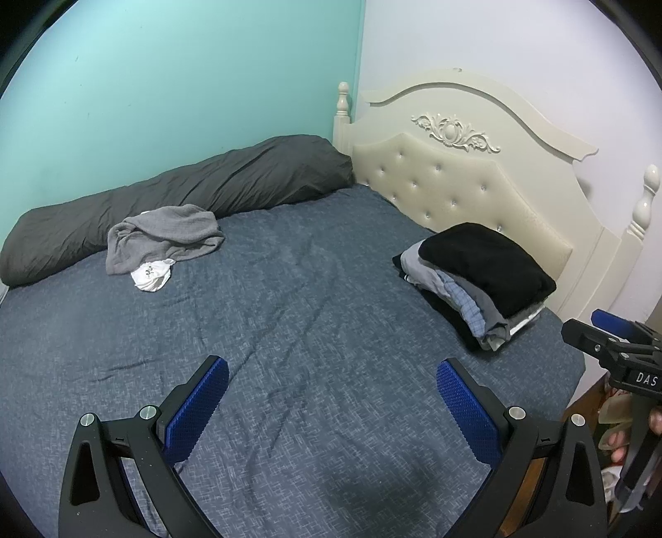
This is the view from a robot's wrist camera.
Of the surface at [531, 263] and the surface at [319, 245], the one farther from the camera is the surface at [319, 245].
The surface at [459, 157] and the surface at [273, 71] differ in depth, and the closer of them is the surface at [459, 157].
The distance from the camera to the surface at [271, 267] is 72 cm.
